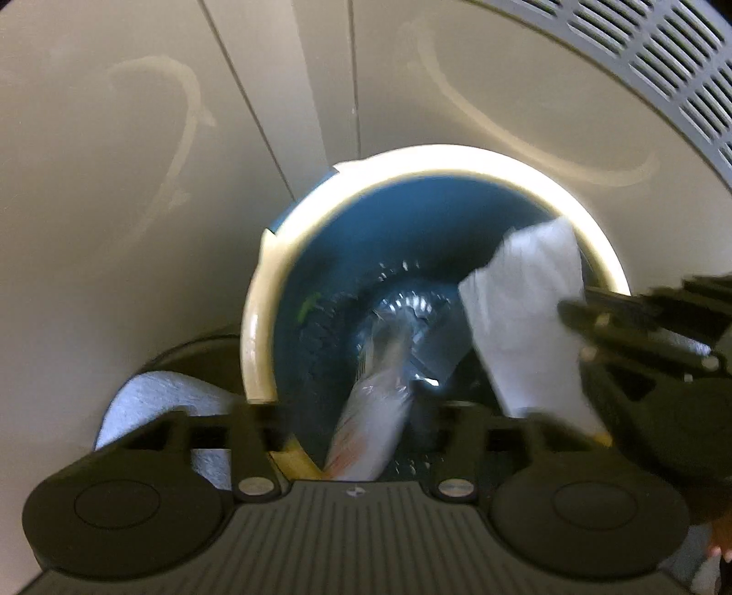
Find a blue bin. Give the pixel, then the depth in inches.
Answer:
(x=320, y=256), 10.5 inches
